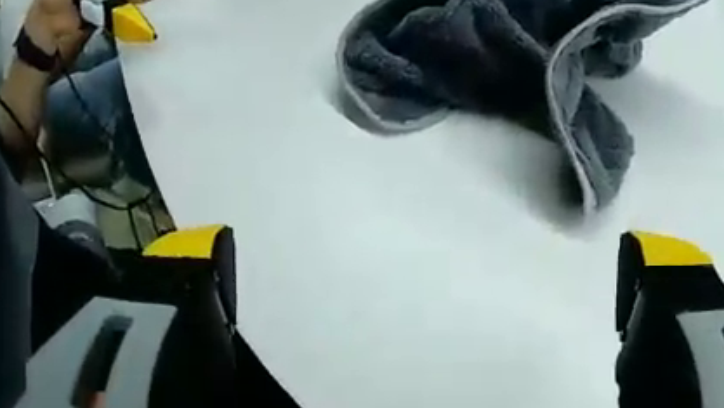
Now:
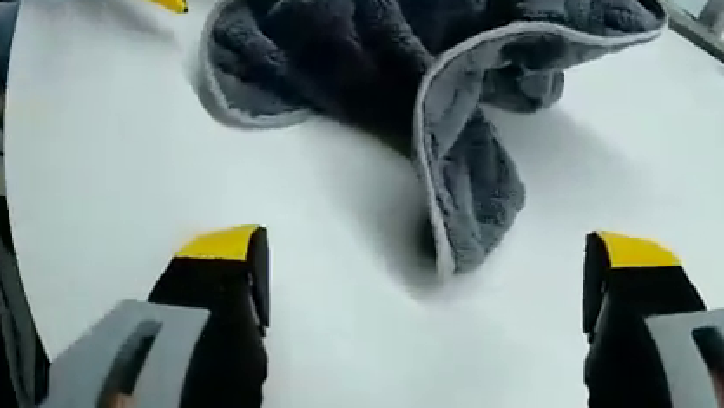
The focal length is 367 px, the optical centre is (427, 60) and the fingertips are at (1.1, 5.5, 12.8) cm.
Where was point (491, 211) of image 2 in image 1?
[613, 159]
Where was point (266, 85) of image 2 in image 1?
[403, 95]
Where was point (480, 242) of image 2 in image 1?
[610, 183]
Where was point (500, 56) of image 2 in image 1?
[594, 36]
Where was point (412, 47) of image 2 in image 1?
[526, 42]
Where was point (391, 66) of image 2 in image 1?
[511, 61]
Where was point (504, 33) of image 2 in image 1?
[597, 19]
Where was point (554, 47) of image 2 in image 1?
[635, 22]
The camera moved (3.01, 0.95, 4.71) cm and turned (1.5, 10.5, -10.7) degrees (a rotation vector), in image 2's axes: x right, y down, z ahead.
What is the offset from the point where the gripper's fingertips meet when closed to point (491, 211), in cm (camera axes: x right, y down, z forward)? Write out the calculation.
Same point in image 1: (613, 159)
Lens distortion: too large to triangulate
Estimated depth ≈ 16.2 cm
Right of the camera ≈ 3.1 cm
Down from the camera ≈ 7.2 cm
From the fingertips = (right, down, depth) - fingertips = (3.1, 7.2, 16.2) - (1.1, 5.5, 12.8) = (2.0, 1.7, 3.4) cm
Between the fingers? no
